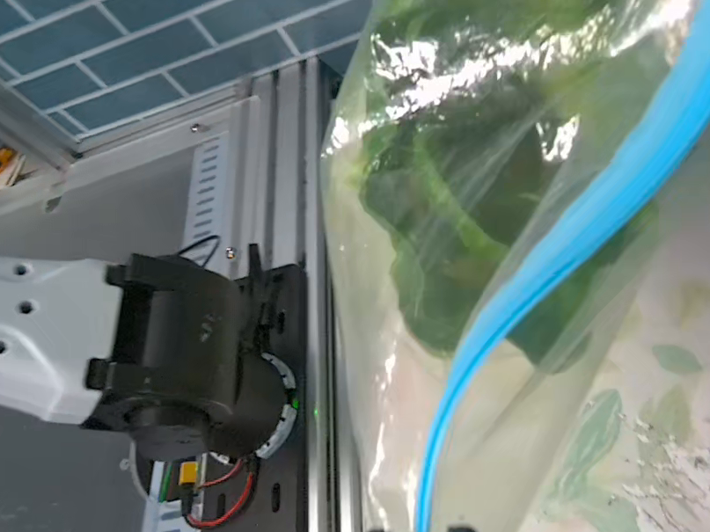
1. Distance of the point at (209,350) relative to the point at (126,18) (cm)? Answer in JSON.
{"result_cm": 34.0}
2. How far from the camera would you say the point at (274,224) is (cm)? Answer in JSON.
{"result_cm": 48.3}
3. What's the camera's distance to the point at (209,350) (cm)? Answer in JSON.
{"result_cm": 30.9}
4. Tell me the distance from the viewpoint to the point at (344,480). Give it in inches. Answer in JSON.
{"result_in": 15.1}
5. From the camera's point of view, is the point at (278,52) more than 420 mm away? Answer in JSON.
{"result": true}
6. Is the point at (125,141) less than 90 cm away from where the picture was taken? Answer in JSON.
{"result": true}
